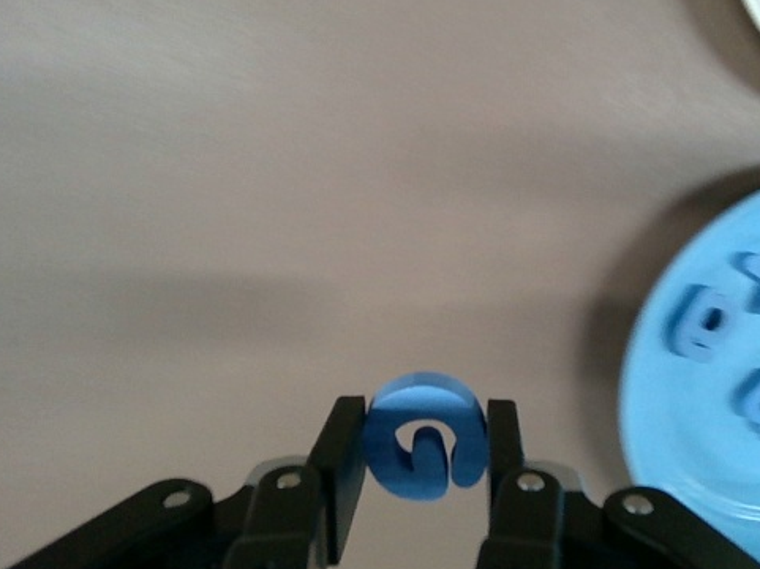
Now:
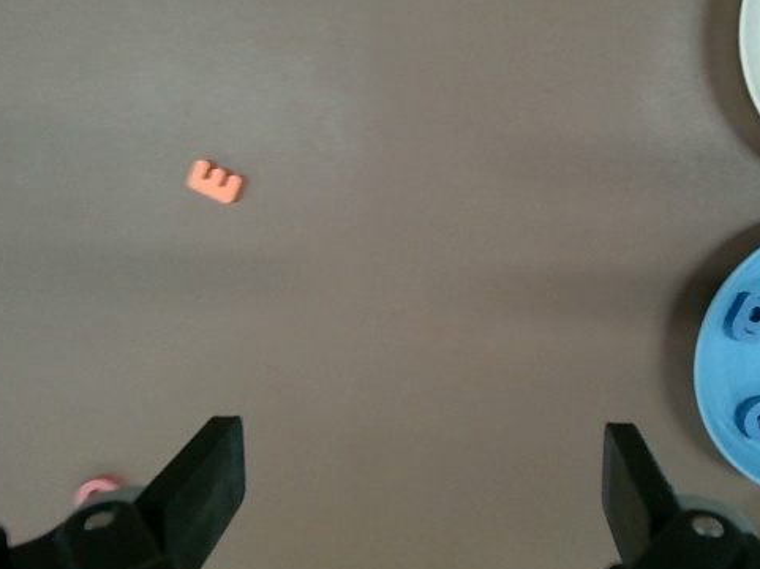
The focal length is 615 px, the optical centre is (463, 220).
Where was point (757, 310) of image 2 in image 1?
[714, 313]
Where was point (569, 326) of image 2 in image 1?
[437, 327]
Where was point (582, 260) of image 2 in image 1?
[458, 225]
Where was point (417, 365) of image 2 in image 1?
[199, 386]
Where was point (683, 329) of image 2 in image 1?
[608, 333]
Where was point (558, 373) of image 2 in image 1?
hidden
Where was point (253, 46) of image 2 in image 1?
out of view
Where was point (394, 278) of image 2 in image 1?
[155, 249]
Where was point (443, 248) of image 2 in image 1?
[235, 202]
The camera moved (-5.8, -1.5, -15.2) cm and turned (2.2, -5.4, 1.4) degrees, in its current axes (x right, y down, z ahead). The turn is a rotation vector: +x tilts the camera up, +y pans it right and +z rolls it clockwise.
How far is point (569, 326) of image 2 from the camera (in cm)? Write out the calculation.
In image 1: (437, 327)
Lens distortion: small
Without the rotation = (437, 327) rotated by (-2.2, 5.4, -1.4) degrees = (498, 351)
Parallax in x = 498 - 569 = -71 px
Pixels from centre = 498 - 463 = 35 px
Depth = (focal length * move right - pixels from centre * move ahead) / parallax = (615 * (-5.8) - 35 * (-15.2)) / (-71) = (-3567 - (-532)) / (-71) = -3035 / (-71) = 42.7 cm
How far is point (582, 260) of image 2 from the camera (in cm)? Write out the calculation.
In image 1: (458, 225)
Lens distortion: small
Without the rotation = (458, 225) rotated by (-2.2, 5.4, -1.4) degrees = (517, 248)
Parallax in x = 517 - 582 = -65 px
Pixels from centre = 517 - 463 = 54 px
Depth = (focal length * move right - pixels from centre * move ahead) / parallax = (615 * (-5.8) - 54 * (-15.2)) / (-65) = (-3567 - (-820.8)) / (-65) = -2746.2 / (-65) = 42.2 cm
